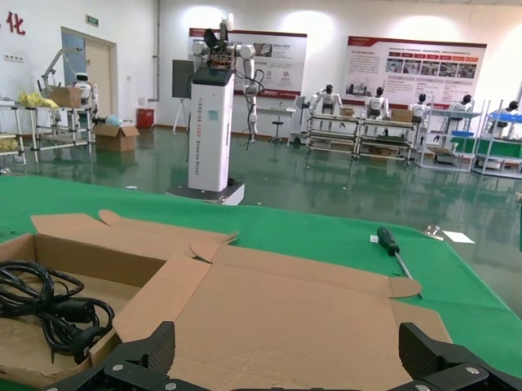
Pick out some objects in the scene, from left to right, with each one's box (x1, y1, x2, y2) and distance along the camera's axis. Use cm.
black power cable: [0, 261, 114, 364], 33.8 cm
metal rack: [0, 106, 26, 165], 388.8 cm
open cardboard box: [0, 211, 449, 390], 33.8 cm
brown cardboard carton: [0, 214, 210, 387], 45.9 cm
metal rack: [23, 107, 93, 163], 476.9 cm
brown cardboard carton: [47, 86, 82, 108], 444.1 cm
white humanoid robot: [72, 72, 99, 117], 496.7 cm
green exit sign: [86, 15, 99, 27], 557.7 cm
brown cardboard carton: [93, 124, 139, 152], 506.4 cm
red box: [137, 108, 154, 129], 685.1 cm
white humanoid robot: [167, 15, 263, 205], 251.6 cm
wall poster board: [188, 29, 307, 99], 649.3 cm
white humanoid robot: [311, 85, 343, 130], 639.7 cm
wall poster board: [341, 37, 486, 108], 621.2 cm
white humanoid robot: [362, 87, 390, 135], 631.4 cm
screwdriver: [377, 226, 413, 279], 66.0 cm
brown cardboard carton: [391, 109, 413, 123], 603.2 cm
metal rack: [416, 101, 485, 173], 571.8 cm

